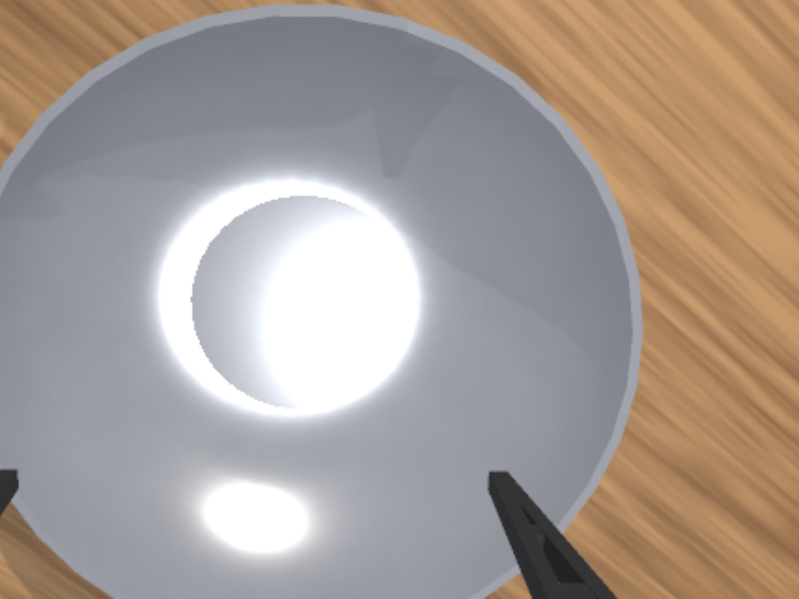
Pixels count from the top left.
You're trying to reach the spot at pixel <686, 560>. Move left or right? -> Right
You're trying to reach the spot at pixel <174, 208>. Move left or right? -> Left
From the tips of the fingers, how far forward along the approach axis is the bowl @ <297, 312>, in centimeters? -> 11.5 centimeters
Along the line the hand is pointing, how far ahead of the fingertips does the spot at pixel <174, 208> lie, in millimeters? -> 112 millimeters
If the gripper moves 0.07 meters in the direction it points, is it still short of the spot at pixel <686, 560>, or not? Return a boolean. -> True
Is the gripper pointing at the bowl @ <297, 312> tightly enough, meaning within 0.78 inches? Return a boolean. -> True
